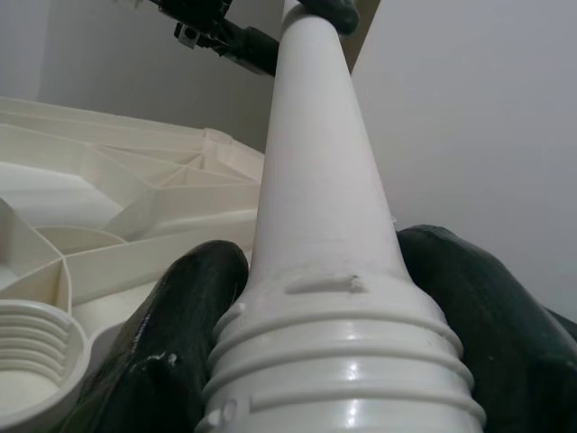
Prompt: How far is the surface at <486, 280> from where the picture was taken? I need it in m. Leave out the unit.
Response: 0.062

Prompt: What distance separates the surface at <571, 256> from the camera? I need it in m. Leave out the unit.
Response: 0.467

Prompt: How far apart, point to point, are the surface at <398, 239> and the surface at <391, 256>? I need it in m. Leave out the unit.
Response: 0.007

Prompt: From this vantage point, how far off is the surface at <291, 188>? I need it in m. Leave out the unit.
Response: 0.078

